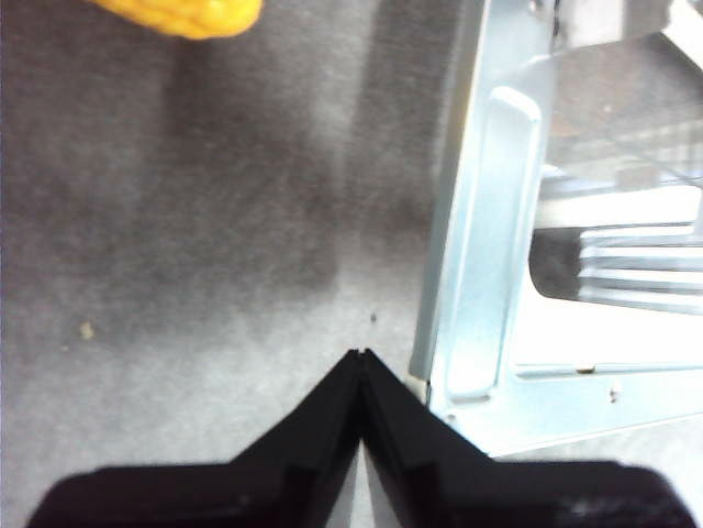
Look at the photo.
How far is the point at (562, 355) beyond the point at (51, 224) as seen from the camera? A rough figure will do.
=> about 0.05 metres
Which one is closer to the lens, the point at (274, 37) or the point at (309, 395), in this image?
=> the point at (309, 395)
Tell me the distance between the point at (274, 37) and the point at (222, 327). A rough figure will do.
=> about 0.08 metres
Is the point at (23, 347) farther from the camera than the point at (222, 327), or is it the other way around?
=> the point at (222, 327)
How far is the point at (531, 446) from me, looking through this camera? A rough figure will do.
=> about 0.13 metres
